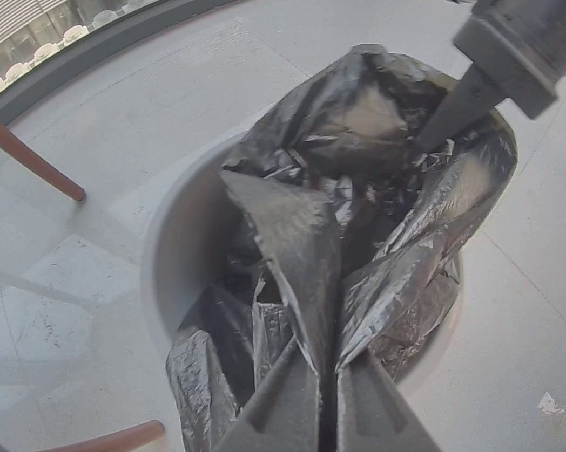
**please estimate depth for the point at (452, 53)
Reply in plain English.**
Roughly 24 inches.

**What's the distance from my viewpoint to the point at (298, 57)? Reply in plain English.**
23 inches.

**whats closer to the camera the point at (227, 78) or the point at (118, 183)
Reply in plain English.**
Closer: the point at (118, 183)

**Estimate how far from the lens the point at (539, 134) is. Reply in plain English.**
It's about 19 inches away.

